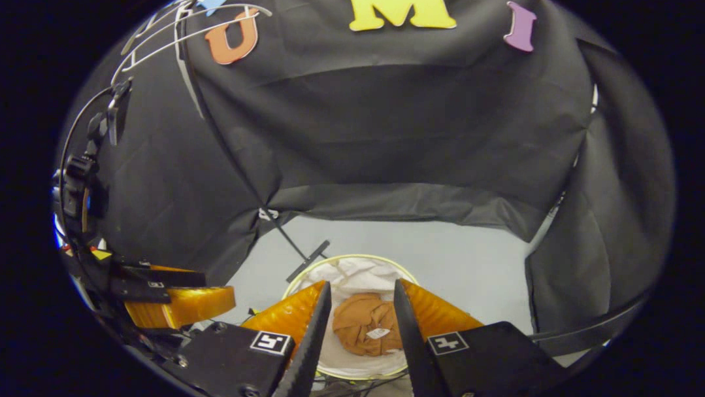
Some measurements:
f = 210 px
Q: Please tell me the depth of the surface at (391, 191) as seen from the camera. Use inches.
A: I'd estimate 42.3 in.
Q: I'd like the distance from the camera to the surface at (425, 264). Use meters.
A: Depth: 1.018 m.
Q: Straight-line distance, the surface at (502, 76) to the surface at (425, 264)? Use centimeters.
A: Somewhere around 104.7 cm.
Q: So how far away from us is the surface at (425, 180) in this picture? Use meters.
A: The surface at (425, 180) sits about 0.935 m away.
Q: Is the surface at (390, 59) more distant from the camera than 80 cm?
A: No
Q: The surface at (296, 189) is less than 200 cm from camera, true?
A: Yes
